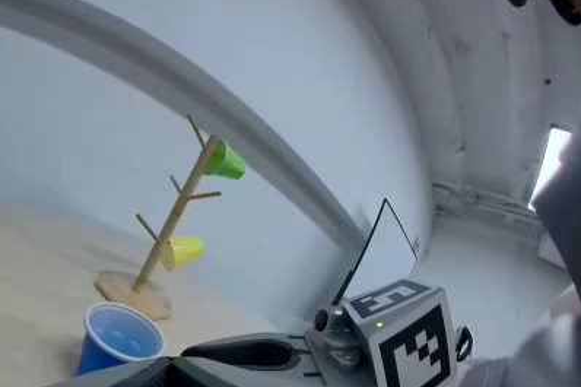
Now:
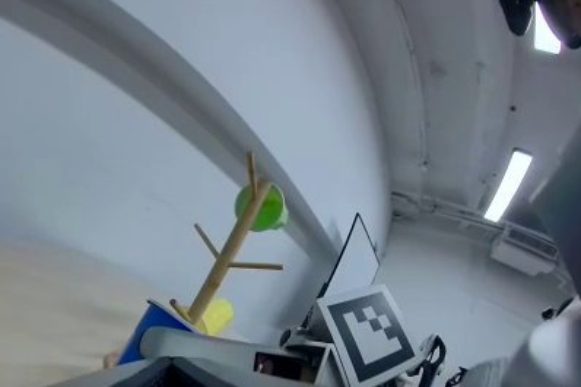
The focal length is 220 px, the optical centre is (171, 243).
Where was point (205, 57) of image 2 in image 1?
[206, 55]
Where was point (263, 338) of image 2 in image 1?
[290, 327]
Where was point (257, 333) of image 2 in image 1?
[285, 322]
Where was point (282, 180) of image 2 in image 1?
[297, 163]
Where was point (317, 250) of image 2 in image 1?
[347, 239]
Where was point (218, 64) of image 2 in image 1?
[219, 60]
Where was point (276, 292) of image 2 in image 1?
[304, 281]
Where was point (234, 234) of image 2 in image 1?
[191, 176]
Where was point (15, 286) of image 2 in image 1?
[48, 231]
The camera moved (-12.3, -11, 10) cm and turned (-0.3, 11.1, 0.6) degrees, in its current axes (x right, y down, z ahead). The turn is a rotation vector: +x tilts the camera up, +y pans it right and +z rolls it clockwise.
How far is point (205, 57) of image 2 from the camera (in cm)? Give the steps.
Same point in image 1: (206, 55)
Lens distortion: too large to triangulate
Estimated depth ≈ 62.1 cm
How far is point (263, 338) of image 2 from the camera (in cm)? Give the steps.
Same point in image 1: (290, 327)
Lens distortion: too large to triangulate
Estimated depth ≈ 168.3 cm
